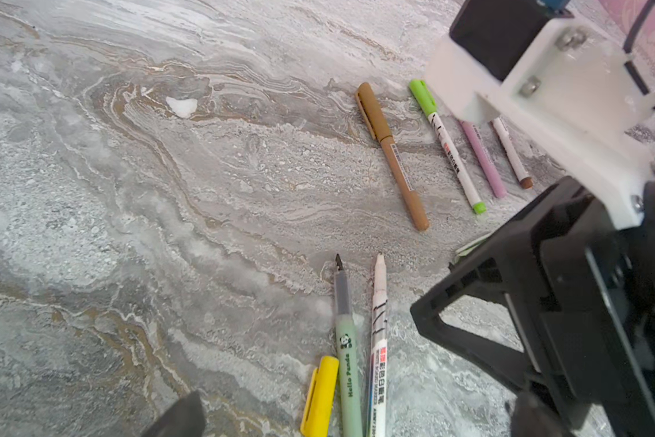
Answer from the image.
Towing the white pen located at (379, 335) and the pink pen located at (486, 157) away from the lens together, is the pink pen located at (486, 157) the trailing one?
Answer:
no
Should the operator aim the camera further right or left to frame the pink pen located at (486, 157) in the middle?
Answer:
right
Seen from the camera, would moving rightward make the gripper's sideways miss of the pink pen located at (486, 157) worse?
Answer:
no
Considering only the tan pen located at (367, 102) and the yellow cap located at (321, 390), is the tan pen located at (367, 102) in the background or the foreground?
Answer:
the background
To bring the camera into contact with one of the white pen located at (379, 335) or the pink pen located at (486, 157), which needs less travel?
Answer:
the white pen
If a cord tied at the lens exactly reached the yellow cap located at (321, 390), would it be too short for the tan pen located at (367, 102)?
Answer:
yes
